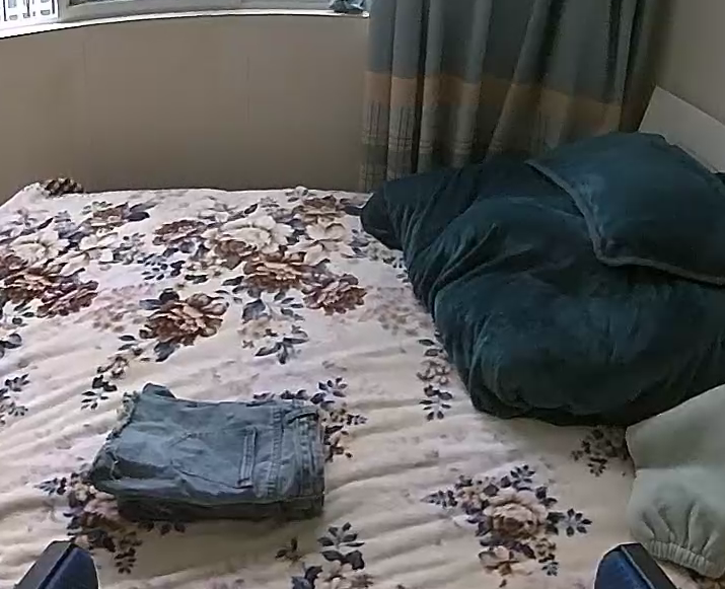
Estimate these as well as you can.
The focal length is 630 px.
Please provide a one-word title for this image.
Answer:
Bedroom
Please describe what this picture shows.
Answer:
The picture shows a bed with a floral cover, on which lie a folded pair of blue jeans, a heap of dark teal bedding and part of a pale garment, with a curtain and a window behind.
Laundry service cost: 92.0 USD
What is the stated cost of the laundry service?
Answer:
The stated cost of the laundry service is 92.0 USD.
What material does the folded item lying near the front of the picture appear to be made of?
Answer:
It appears to be made of denim.
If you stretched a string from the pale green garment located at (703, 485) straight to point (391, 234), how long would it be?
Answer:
3.2 feet
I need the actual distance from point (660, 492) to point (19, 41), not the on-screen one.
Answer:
7.3 feet
